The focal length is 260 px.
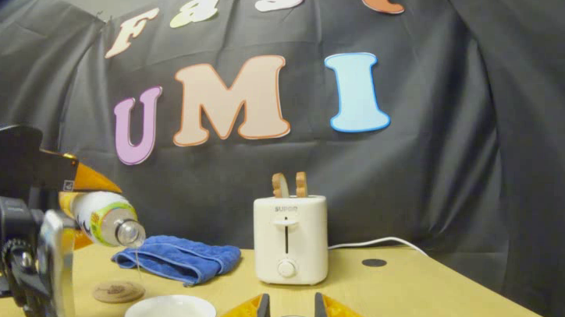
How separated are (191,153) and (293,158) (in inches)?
13.98

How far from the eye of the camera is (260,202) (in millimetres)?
450

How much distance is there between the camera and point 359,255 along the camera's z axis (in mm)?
594

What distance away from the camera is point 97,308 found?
0.240 m

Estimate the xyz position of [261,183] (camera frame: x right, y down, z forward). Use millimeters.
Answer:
(-65, 87, 774)

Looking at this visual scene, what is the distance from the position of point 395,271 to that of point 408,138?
0.423 m

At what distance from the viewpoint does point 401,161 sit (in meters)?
0.653

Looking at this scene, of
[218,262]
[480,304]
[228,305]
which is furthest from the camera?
[218,262]

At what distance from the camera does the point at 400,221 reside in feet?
2.104

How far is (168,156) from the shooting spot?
2.792 ft

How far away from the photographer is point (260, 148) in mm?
794

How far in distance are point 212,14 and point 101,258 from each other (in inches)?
45.55

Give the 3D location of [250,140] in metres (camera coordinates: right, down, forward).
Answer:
(-0.104, -0.067, 0.805)

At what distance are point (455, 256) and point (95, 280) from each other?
0.950 metres

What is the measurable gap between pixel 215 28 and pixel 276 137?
63.7cm

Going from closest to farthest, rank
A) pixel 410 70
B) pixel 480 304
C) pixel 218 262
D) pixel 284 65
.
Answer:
pixel 480 304
pixel 218 262
pixel 410 70
pixel 284 65

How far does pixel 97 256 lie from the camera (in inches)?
20.75

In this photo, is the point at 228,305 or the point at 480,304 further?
the point at 228,305

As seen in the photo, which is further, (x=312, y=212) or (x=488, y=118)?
(x=488, y=118)

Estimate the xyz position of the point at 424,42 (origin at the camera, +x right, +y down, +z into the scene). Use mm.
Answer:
(491, -501, 710)

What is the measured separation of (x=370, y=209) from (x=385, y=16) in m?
0.841

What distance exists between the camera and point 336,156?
2.441 feet

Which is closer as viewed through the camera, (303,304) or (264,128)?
(303,304)
